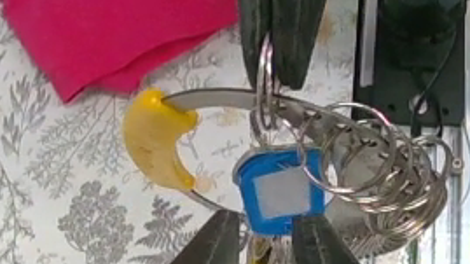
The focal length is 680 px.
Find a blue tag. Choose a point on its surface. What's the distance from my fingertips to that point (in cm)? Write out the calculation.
Where the fingertips would meet: at (259, 227), depth ≈ 14.9 cm
Blue tag: at (278, 193), depth ≈ 15.8 cm
Forward = object depth - fingertip depth = 15.8 - 14.9 = 0.9 cm
Right of the fingertips ≈ 0.4 cm
Down from the fingertips ≈ -0.7 cm
Straight-line distance = √(forward² + right² + down²) = √(0.9² + 0.4² + (-0.7)²) = 1.2 cm
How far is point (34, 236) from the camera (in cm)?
51.5
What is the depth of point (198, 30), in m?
0.548
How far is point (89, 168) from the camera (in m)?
0.531
